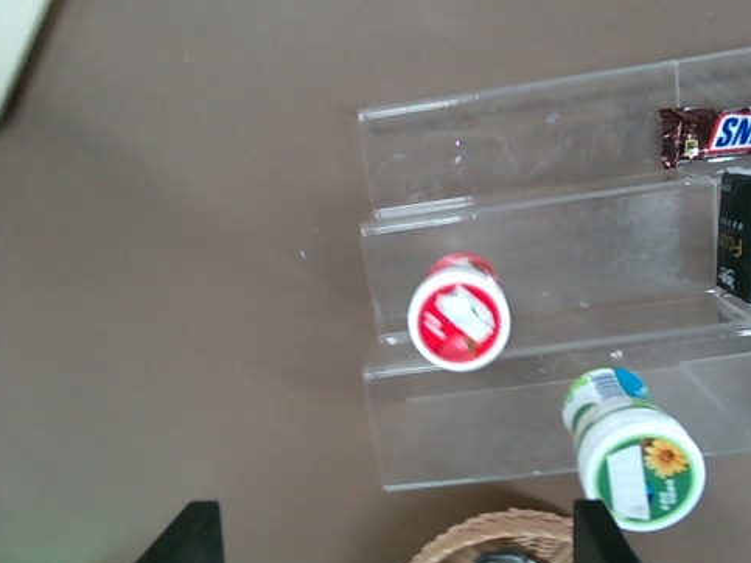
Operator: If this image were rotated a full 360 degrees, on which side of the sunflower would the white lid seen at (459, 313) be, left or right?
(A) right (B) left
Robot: B
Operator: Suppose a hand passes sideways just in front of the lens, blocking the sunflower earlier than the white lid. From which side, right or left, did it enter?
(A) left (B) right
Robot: B
